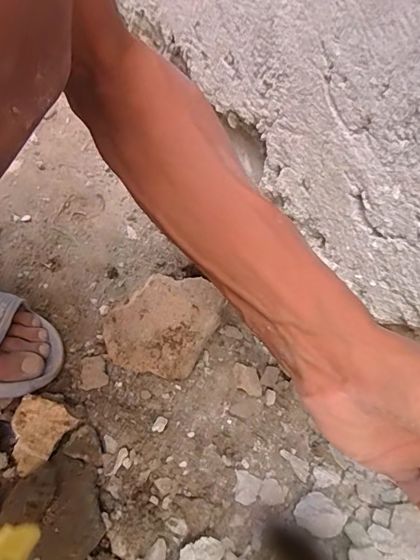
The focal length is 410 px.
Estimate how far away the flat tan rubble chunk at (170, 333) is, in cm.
41.7
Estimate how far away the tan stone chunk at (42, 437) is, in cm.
37.5
